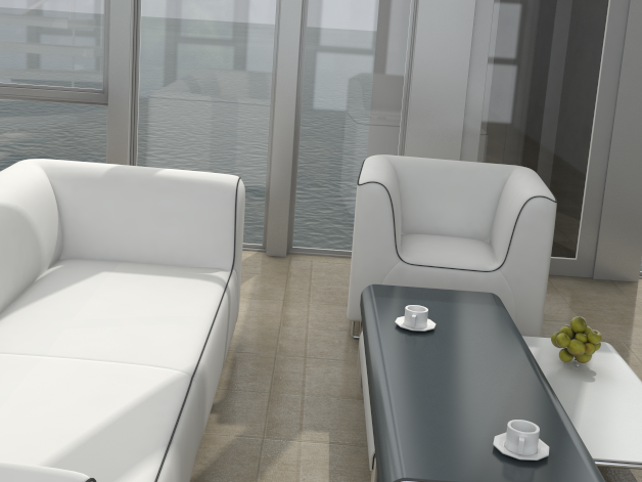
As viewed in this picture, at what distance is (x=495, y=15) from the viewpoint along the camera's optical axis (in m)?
4.79

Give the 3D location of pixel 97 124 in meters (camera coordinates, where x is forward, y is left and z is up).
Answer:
(5.04, 1.26, 0.66)

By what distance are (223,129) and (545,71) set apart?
1783 millimetres

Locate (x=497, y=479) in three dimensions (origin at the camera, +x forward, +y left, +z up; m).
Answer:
(2.09, -0.40, -0.53)

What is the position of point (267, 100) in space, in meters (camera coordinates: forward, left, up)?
(5.00, 0.30, 0.78)

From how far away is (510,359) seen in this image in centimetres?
280

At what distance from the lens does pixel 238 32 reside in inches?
193

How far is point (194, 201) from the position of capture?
3.54m

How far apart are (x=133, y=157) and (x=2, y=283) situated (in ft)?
7.51

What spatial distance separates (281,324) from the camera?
13.3 ft

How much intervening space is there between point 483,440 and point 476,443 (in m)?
0.03

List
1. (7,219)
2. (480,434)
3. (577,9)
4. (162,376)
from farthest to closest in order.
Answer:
(577,9) > (7,219) > (162,376) > (480,434)

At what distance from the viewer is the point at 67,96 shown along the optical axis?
497 cm

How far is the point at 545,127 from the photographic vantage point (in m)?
4.94

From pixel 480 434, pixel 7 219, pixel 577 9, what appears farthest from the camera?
pixel 577 9

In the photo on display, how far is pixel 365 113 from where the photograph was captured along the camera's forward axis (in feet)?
16.4

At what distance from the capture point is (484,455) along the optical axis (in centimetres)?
219

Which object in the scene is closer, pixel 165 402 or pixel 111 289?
pixel 165 402

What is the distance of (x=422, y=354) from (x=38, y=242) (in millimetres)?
1435

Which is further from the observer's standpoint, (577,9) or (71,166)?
(577,9)

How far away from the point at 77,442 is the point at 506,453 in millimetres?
1002

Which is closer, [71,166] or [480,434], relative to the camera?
[480,434]

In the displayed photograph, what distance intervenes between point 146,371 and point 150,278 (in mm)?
825
